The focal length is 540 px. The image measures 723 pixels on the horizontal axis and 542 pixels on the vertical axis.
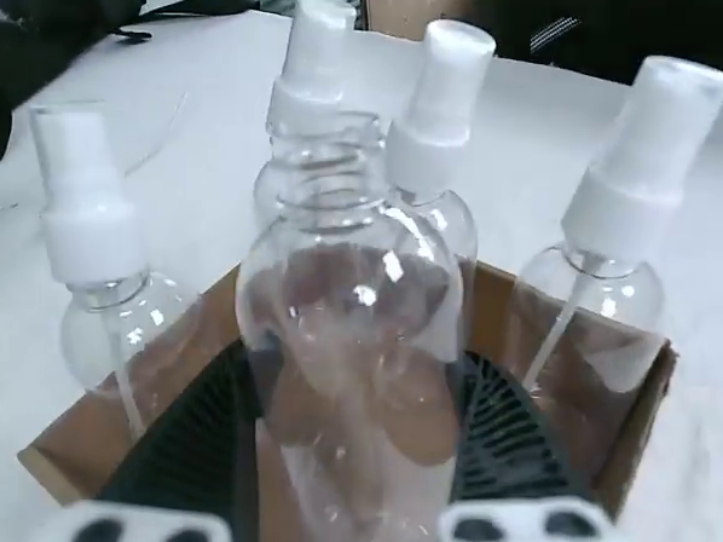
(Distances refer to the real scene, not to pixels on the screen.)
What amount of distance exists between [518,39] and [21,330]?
49.5 centimetres

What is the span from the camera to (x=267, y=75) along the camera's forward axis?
44.8 cm

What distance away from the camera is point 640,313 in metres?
0.14

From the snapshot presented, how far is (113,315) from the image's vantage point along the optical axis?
143 mm

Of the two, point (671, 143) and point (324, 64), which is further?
point (324, 64)

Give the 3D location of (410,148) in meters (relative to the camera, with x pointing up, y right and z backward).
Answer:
(0.032, 0.013, -0.141)

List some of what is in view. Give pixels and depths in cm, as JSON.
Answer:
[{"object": "topped bottles", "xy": [632, 192], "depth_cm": 11.6}, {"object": "box", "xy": [651, 391], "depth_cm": 16.9}]

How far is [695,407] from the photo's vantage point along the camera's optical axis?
21.9 cm

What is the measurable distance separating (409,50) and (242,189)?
0.22m

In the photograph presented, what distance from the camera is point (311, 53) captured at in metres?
0.16

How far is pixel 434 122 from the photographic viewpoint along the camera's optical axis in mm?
135

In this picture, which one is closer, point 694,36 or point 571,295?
point 571,295

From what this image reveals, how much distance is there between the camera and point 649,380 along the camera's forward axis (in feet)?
0.57

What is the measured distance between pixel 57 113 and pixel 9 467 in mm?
166

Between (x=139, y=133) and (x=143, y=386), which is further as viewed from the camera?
(x=139, y=133)

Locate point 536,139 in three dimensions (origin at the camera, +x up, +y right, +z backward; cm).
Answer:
(8.6, 11.5, -35.9)

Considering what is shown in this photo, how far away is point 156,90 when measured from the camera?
440 millimetres
